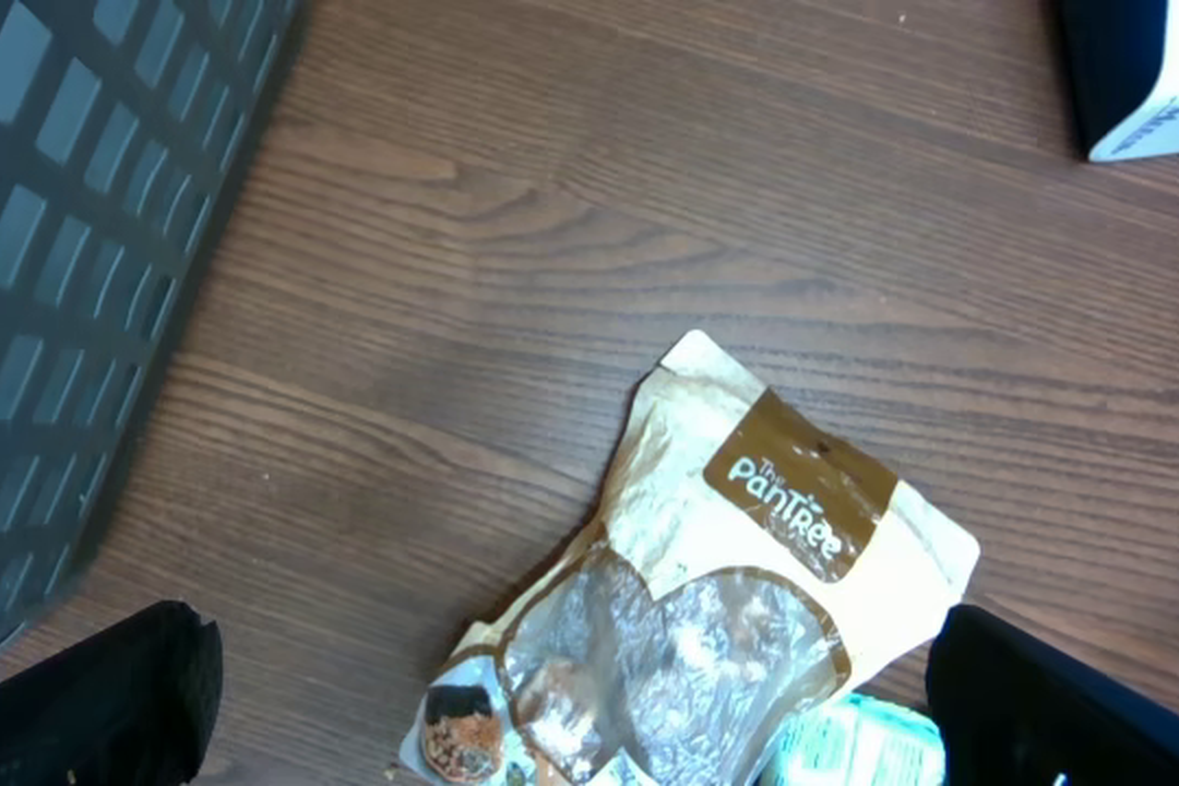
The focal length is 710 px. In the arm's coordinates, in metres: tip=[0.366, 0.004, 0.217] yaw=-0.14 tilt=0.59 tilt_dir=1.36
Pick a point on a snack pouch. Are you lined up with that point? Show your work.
Snack pouch: pixel (763, 568)
Going straight down, the gripper lands at: (524, 535)
Gap right in the image ≈ 0.095 m
Gap up in the image ≈ -0.011 m
Image right, in the arm's axes = (cos(yaw), sin(yaw)) = (cos(-0.14), sin(-0.14)) = (0.990, -0.140)
Image up, in the arm's axes = (-sin(yaw), cos(yaw)) = (0.140, 0.990)
Move = gap right · image right + gap up · image up = 0.095 · (0.990, -0.140) + (-0.011) · (0.140, 0.990) = (0.093, -0.024) m
New position = tip + move = (0.366, 0.004) + (0.093, -0.024) = (0.459, -0.020) m
Length of the move = √(0.093² + (-0.024)²) = 0.096 m
Lined up (within 0.02 m)? 0.096 ≥ 0.02, so no
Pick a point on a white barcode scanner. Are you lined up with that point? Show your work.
White barcode scanner: pixel (1156, 51)
Going straight down, the gripper lands at: (524, 535)
Gap right in the image ≈ 0.260 m
Gap up in the image ≈ 0.204 m
Image right, in the arm's axes = (cos(yaw), sin(yaw)) = (cos(-0.14), sin(-0.14)) = (0.990, -0.140)
Image up, in the arm's axes = (-sin(yaw), cos(yaw)) = (0.140, 0.990)
Move = gap right · image right + gap up · image up = 0.260 · (0.990, -0.140) + 0.204 · (0.140, 0.990) = (0.286, 0.166) m
New position = tip + move = (0.366, 0.004) + (0.286, 0.166) = (0.652, 0.170) m
Length of the move = √(0.286² + 0.166²) = 0.331 m
Lined up (within 0.02 m)? 0.331 ≥ 0.02, so no
